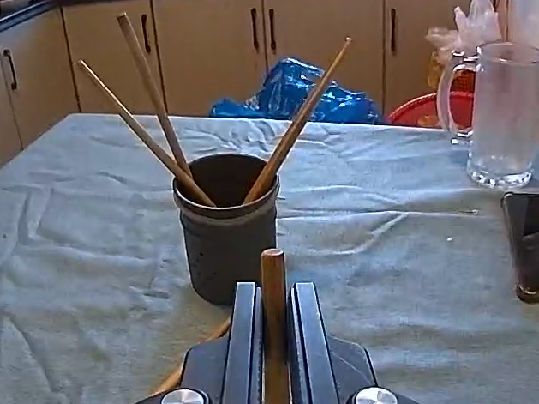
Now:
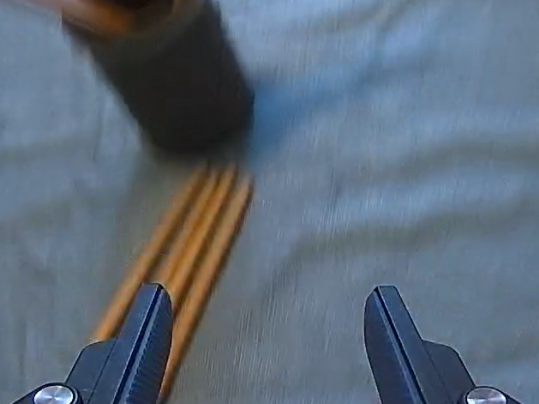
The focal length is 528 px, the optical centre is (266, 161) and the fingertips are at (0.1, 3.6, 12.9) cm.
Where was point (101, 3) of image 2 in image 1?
[193, 177]
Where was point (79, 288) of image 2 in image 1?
[130, 372]
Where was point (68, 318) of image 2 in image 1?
[120, 389]
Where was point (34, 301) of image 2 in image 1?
[91, 372]
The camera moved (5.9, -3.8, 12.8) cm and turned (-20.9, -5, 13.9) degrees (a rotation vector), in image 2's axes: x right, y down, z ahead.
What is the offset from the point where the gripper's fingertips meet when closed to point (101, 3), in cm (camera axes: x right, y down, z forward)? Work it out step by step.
Match in image 1: (193, 177)
Lens distortion: too large to triangulate
Depth by eye ≈ 27.2 cm
Right of the camera ≈ -9.1 cm
Down from the camera ≈ -8.7 cm
From the fingertips = (right, down, depth) - fingertips = (-9.1, -8.7, 27.2) - (0.1, 3.6, 12.9) = (-9.2, -12.3, 14.3) cm
Between the fingers? no
